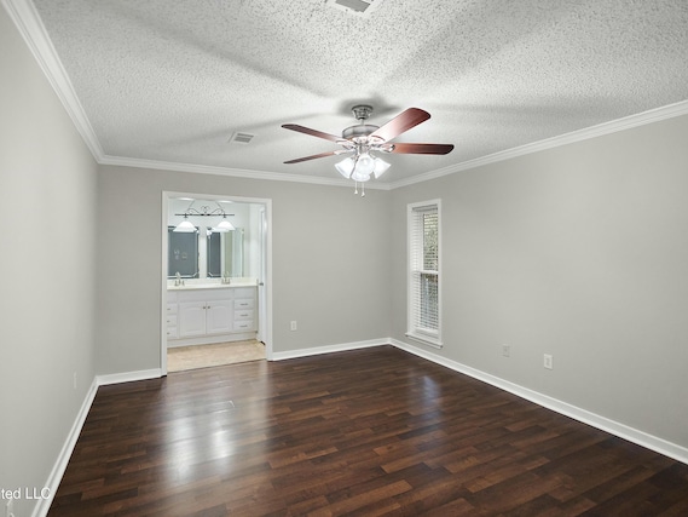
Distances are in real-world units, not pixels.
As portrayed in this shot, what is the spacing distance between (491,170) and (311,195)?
2.30 metres

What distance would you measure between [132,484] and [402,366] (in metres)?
3.13

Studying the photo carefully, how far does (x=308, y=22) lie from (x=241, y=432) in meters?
2.81

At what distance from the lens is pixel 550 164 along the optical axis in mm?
3477

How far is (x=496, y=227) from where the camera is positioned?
13.1 ft

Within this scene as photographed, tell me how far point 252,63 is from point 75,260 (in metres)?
2.05

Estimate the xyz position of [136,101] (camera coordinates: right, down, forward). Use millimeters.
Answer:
(-1436, -1082, 2471)

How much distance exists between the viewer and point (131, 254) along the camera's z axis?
4.02m

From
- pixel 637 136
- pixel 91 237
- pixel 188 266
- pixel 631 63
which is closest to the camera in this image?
pixel 631 63

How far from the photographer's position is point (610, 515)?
206 centimetres

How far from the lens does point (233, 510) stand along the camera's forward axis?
2.00m

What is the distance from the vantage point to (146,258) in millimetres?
4096

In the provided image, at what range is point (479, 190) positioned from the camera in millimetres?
4195

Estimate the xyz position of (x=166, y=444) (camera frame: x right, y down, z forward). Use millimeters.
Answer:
(-1322, 1382, 2668)

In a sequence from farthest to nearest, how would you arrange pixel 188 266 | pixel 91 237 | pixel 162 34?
pixel 188 266 → pixel 91 237 → pixel 162 34

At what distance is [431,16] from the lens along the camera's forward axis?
1.65 meters

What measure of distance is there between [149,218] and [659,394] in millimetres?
4947

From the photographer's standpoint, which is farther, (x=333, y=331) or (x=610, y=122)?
(x=333, y=331)

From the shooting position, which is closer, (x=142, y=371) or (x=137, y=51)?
(x=137, y=51)

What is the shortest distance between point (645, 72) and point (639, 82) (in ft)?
0.52

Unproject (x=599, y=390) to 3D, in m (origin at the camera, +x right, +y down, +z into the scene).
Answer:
(2.12, 1.10, 3.12)

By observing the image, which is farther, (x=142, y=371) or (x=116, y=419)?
(x=142, y=371)

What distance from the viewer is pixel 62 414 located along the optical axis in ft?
7.66
